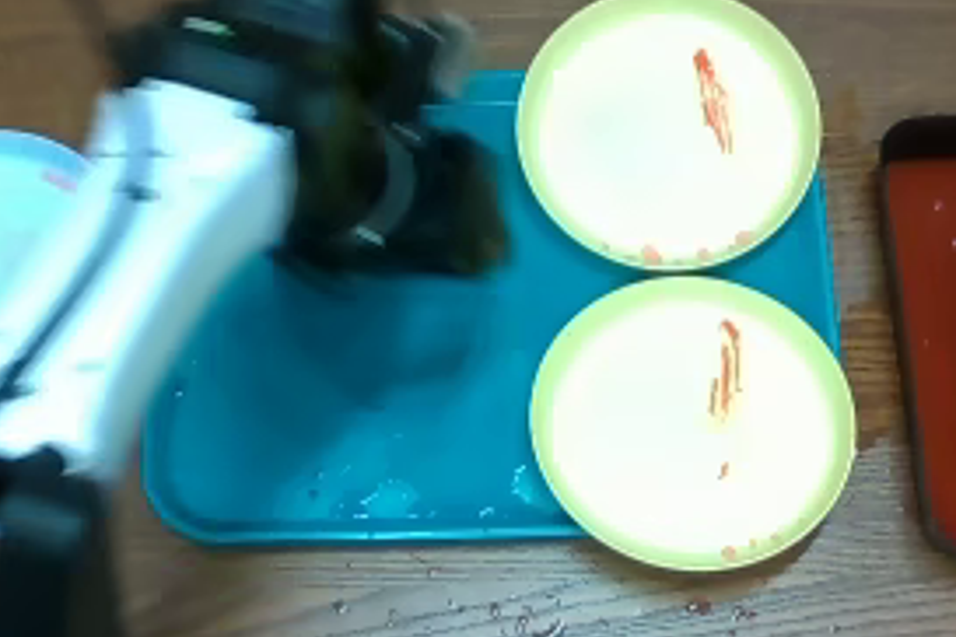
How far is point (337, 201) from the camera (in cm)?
72.0
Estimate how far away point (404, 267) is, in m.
0.773
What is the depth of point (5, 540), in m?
0.459
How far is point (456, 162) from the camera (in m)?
0.758
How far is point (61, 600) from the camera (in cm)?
46.2
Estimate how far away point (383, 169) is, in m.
0.738
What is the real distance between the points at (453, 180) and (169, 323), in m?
0.238
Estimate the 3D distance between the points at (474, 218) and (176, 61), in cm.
21.2
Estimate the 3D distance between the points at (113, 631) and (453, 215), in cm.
30.0
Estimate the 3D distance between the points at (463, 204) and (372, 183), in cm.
6.1
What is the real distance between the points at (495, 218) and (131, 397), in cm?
33.1
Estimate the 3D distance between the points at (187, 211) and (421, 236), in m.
0.221
